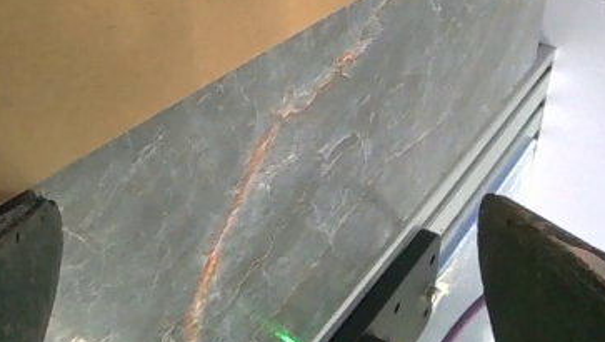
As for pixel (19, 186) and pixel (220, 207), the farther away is pixel (220, 207).
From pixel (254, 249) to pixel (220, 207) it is 3 centimetres.
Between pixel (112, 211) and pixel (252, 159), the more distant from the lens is pixel (252, 159).
